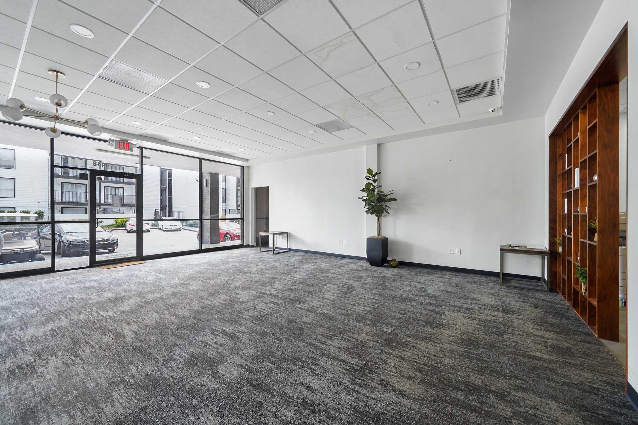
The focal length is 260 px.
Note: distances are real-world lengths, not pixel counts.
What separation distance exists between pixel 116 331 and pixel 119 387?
3.61ft

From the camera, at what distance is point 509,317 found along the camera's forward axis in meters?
3.03

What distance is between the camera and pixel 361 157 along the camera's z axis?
6621 mm

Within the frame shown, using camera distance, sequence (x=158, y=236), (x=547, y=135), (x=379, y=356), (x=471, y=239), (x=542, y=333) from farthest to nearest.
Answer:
(x=158, y=236)
(x=471, y=239)
(x=547, y=135)
(x=542, y=333)
(x=379, y=356)

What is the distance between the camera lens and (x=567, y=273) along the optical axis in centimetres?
356

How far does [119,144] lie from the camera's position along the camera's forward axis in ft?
19.4

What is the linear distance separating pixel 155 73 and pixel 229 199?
558cm

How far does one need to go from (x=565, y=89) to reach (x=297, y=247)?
258 inches

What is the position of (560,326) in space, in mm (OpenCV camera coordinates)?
(2587, 1224, 2787)

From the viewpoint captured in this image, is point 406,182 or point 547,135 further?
point 406,182

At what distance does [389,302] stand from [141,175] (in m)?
6.54

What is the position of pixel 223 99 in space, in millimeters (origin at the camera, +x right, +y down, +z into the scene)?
(-1501, -1781, 4082)

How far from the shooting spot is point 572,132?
3396mm

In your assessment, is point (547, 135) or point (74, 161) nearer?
point (547, 135)

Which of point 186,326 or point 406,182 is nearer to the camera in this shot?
point 186,326

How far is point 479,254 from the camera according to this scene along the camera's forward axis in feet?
16.5

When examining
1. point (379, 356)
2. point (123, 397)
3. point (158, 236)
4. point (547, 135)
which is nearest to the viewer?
point (123, 397)

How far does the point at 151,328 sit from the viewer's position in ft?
9.06

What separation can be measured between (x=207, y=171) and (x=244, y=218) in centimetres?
201

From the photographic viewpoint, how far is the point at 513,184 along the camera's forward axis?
474 cm

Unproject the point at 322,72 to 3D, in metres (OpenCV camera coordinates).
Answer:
(0.04, -1.80, 3.34)

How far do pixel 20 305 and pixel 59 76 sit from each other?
121 inches

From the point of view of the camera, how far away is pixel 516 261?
4.68 metres
